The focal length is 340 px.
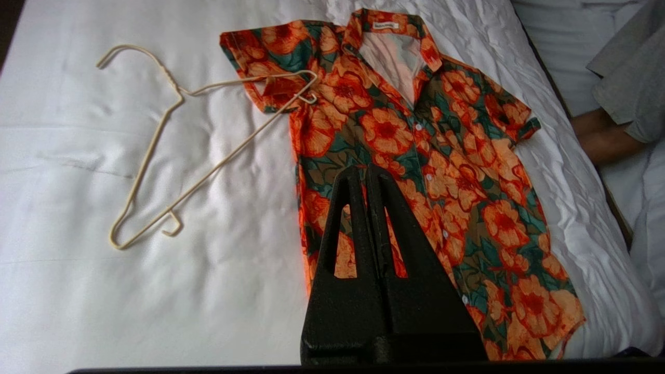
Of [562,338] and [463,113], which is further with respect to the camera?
[463,113]

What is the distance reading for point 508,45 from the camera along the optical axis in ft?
3.098

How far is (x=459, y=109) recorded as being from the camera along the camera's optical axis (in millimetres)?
703

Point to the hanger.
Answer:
(208, 167)

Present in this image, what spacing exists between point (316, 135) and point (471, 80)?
0.441 m

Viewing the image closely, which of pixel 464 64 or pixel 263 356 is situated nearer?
pixel 263 356

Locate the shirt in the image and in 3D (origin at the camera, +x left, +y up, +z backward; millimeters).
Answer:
(441,156), at (-204, 68, -620)

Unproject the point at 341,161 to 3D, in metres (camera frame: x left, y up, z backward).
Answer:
(-0.016, 0.050, -0.532)

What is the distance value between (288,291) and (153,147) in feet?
0.821

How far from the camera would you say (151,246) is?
1.236 feet

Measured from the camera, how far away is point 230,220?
424mm

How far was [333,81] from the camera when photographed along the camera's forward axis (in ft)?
2.006

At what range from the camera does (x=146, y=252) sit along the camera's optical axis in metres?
0.372

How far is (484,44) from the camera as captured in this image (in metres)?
0.879

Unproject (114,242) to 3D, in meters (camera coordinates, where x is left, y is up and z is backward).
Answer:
(0.235, -0.054, -0.361)

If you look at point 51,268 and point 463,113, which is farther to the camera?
point 463,113

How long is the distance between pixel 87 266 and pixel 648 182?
159.7 centimetres

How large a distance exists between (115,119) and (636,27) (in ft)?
5.890

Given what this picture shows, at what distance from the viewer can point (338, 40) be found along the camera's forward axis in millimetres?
661
